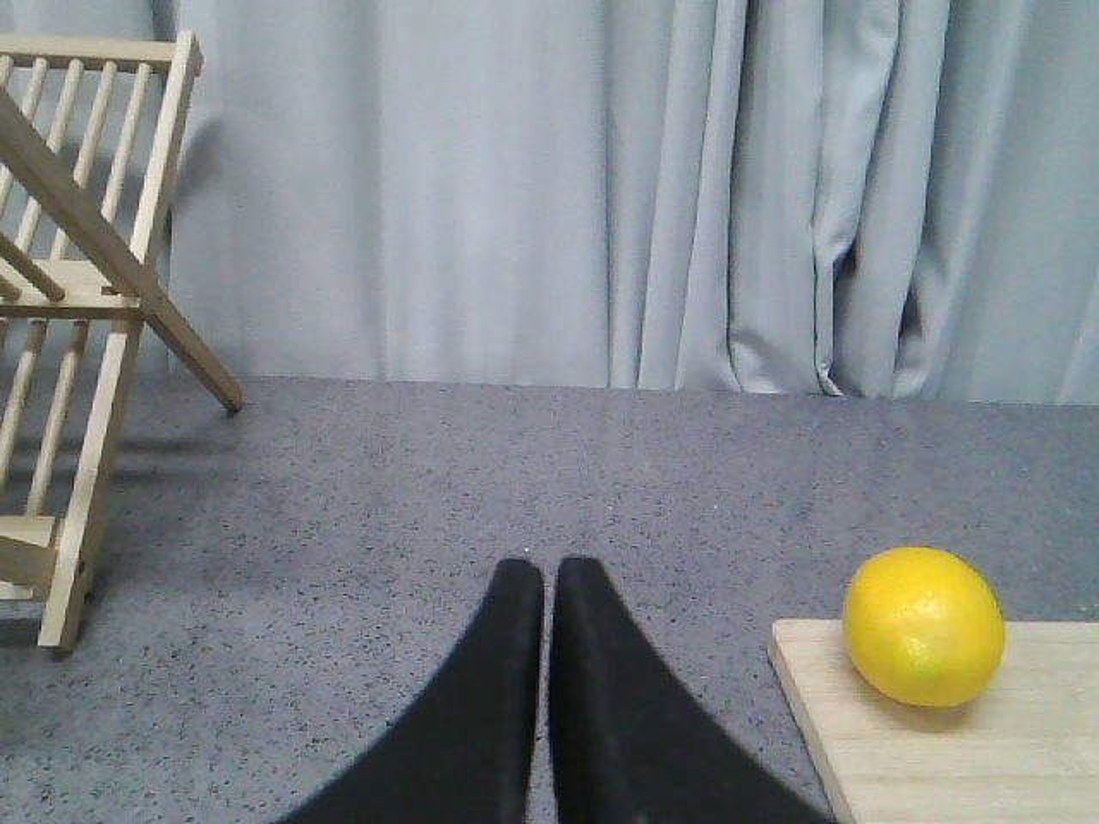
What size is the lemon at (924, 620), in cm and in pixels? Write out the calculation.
Actual size ≈ 6.9 cm
Opposite edges: (924, 546), (924, 706)
Size in pixels = 706 − 546 = 160 px
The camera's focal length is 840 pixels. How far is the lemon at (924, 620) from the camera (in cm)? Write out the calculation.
Distance from the camera = focal length × actual size / size in pixels = 840 × 6.9 / 160 = 36.2 cm
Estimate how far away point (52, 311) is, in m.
0.459
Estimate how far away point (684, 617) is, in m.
0.460
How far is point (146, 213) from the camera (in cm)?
49.8
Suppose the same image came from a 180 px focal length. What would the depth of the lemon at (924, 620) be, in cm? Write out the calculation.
Distance from the camera = focal length × actual size / size in pixels = 180 × 6.9 / 160 = 7.8 cm
